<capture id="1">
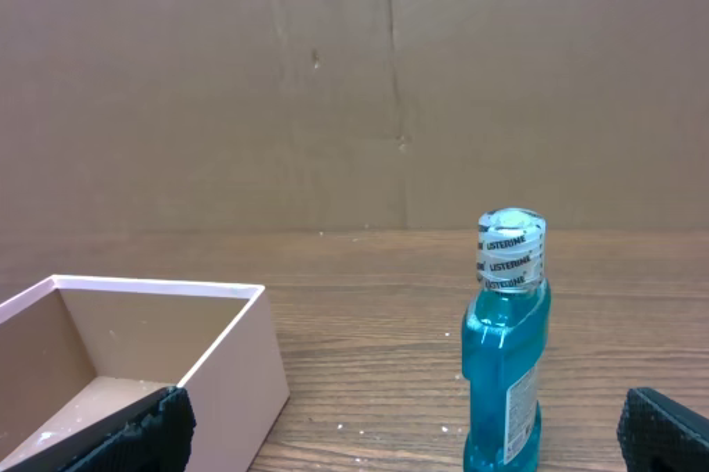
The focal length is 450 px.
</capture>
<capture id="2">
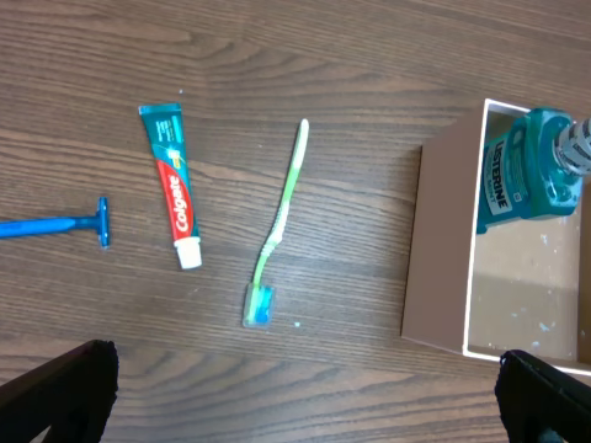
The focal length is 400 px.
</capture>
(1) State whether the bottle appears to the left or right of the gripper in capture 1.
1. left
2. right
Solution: 2
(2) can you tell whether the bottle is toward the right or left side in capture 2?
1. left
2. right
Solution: 2
